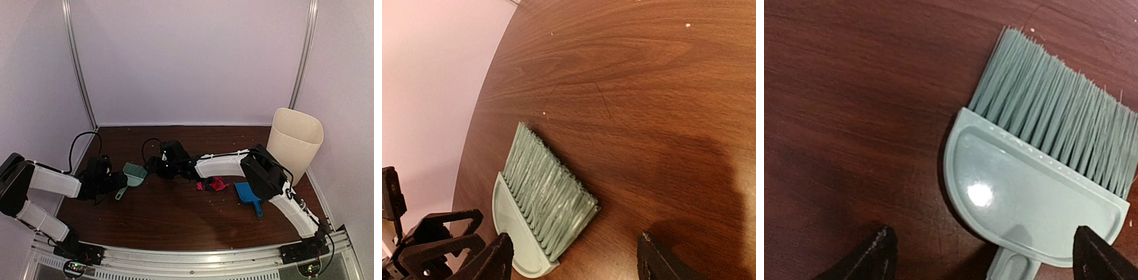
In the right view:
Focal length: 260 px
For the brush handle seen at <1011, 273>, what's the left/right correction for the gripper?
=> Right by 1.3 centimeters.
